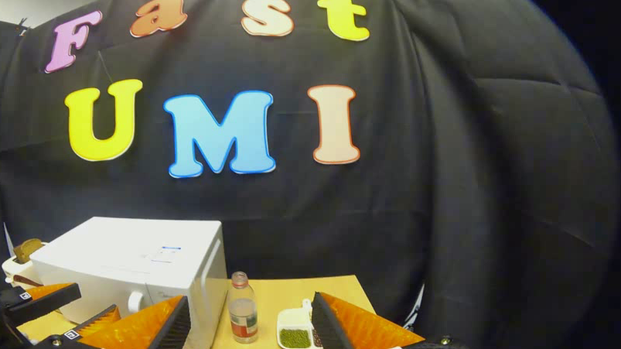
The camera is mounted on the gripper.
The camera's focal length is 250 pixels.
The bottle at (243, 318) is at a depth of 0.385 m.
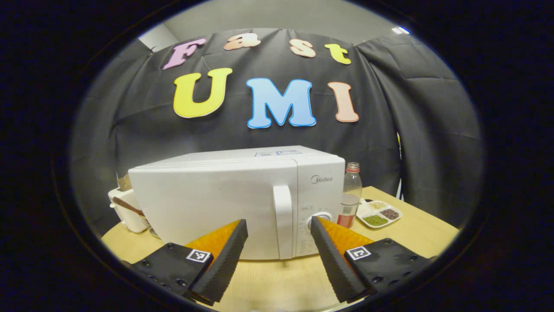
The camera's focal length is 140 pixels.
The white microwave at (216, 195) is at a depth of 0.184 m.
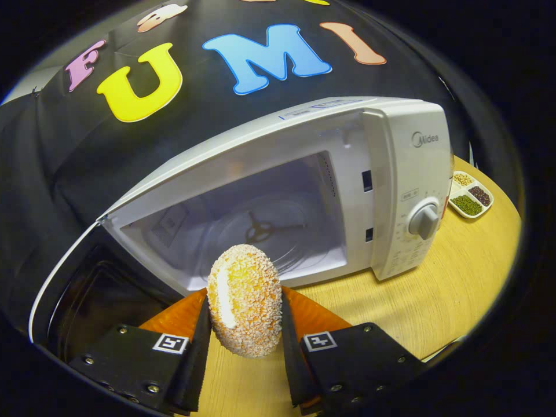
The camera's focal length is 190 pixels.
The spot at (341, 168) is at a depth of 0.150 m.
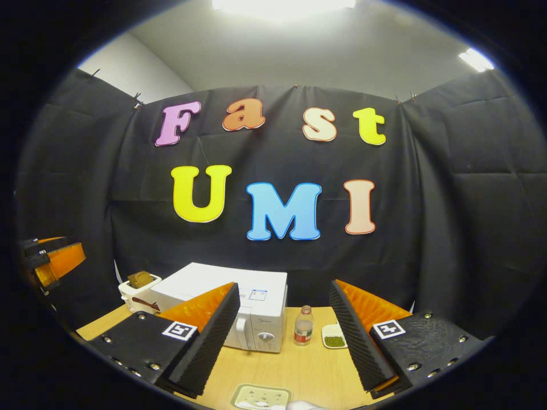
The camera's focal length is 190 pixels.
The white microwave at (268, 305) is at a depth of 0.412 m.
